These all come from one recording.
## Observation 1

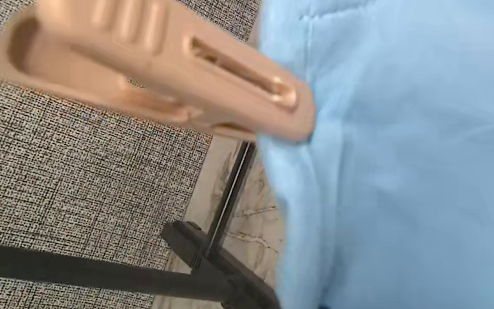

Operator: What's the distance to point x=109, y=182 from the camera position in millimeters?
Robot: About 677 mm from the camera.
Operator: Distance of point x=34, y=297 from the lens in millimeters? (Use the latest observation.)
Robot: The camera is 648 mm from point x=34, y=297.
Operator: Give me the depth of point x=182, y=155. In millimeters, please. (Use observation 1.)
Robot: 717 mm or so.
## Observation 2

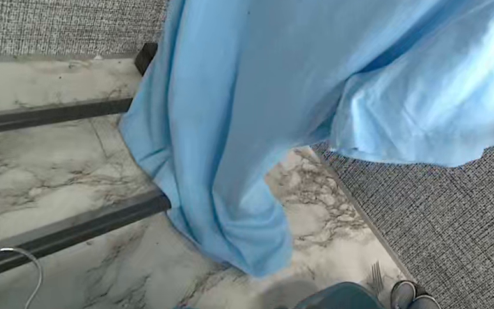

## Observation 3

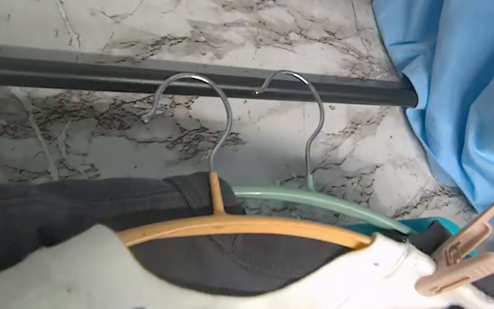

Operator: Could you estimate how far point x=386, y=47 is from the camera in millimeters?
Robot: About 491 mm from the camera.
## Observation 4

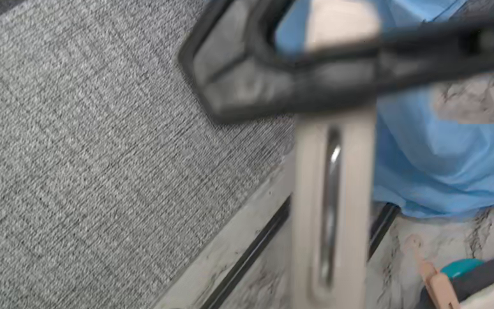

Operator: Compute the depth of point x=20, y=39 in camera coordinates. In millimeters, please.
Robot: It's about 562 mm away.
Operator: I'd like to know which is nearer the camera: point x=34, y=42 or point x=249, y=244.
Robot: That would be point x=34, y=42.
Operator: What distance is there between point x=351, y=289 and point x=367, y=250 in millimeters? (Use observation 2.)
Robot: About 170 mm apart.
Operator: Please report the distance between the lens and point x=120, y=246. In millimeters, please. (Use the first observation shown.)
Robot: Roughly 706 mm.
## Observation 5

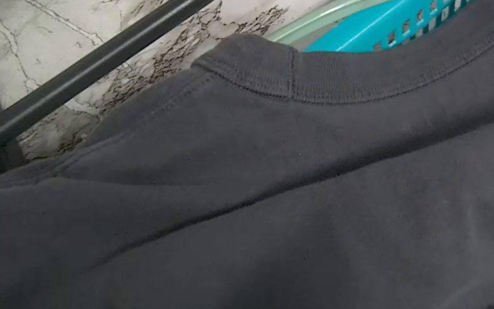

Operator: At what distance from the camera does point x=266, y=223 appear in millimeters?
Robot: Maybe 169 mm.
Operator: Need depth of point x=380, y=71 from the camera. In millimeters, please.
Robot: About 194 mm.
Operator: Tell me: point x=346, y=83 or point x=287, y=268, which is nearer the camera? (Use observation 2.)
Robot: That's point x=346, y=83.
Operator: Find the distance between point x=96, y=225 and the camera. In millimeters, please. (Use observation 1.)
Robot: 679 mm or so.
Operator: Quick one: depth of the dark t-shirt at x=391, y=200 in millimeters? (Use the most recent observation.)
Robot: It's about 164 mm away.
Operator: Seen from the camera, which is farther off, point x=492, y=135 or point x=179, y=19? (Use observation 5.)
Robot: point x=179, y=19
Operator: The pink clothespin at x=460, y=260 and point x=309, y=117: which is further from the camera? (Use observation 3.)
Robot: Probably point x=309, y=117.
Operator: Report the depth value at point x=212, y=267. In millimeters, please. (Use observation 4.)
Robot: Somewhere near 672 mm.
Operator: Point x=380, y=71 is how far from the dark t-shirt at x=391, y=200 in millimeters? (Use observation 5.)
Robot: I get 61 mm.
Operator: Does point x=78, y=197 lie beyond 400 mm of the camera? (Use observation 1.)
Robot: yep
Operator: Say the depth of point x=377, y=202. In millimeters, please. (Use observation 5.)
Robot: 164 mm or so.
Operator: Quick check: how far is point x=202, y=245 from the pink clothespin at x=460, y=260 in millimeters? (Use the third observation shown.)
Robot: Around 160 mm, point to point.
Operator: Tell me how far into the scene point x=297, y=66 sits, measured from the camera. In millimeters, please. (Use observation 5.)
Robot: The depth is 193 mm.
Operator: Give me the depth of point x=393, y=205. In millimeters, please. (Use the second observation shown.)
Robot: Roughly 824 mm.
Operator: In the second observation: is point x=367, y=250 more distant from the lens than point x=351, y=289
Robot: yep
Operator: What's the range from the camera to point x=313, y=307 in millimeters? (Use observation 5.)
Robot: Somewhere near 160 mm.
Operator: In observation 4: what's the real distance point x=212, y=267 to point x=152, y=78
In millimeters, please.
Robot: approx 281 mm
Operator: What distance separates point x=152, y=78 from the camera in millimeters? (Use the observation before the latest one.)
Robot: Roughly 673 mm from the viewpoint.
